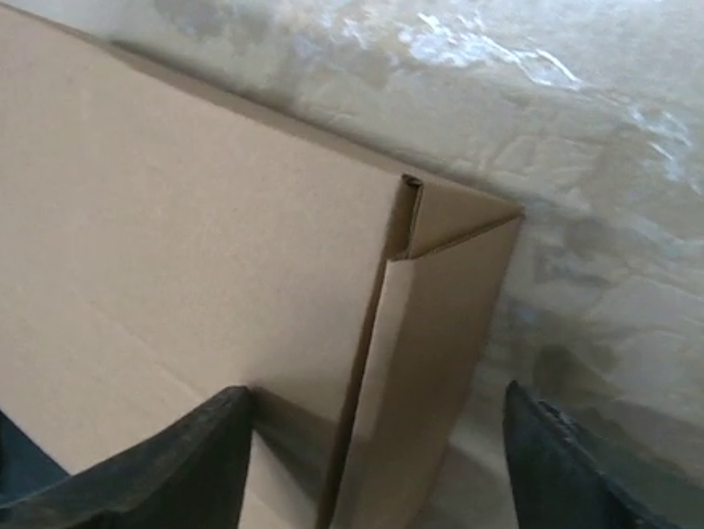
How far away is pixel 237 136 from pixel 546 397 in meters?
0.095

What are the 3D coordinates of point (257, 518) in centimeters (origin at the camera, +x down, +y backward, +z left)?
(6.1, -14.7, 2.3)

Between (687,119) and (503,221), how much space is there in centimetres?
4.1

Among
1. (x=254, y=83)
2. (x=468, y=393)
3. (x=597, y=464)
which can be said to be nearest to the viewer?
(x=597, y=464)

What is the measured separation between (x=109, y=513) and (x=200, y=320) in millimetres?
78

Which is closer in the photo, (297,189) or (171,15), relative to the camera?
(297,189)

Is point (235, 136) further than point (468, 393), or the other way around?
point (468, 393)

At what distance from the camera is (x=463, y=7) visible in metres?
0.151

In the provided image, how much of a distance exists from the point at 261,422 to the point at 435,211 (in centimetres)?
6.3

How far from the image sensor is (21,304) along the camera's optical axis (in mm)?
206

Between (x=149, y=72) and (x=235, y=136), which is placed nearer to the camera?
(x=235, y=136)

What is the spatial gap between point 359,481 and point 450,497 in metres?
0.063

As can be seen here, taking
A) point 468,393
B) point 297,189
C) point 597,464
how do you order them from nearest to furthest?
point 597,464
point 297,189
point 468,393

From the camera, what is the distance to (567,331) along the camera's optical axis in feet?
0.482

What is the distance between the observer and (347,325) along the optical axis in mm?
119

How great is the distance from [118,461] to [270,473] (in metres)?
0.051

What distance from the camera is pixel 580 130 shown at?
0.138 meters

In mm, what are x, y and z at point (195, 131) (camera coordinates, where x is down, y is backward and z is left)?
(-28, -141, 34)

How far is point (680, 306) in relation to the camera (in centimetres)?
12.9

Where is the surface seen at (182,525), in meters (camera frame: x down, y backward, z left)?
(0.040, -0.094, 0.026)

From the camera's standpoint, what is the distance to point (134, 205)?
0.158 metres

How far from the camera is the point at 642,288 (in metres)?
0.134

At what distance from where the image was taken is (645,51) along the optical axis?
0.127 metres
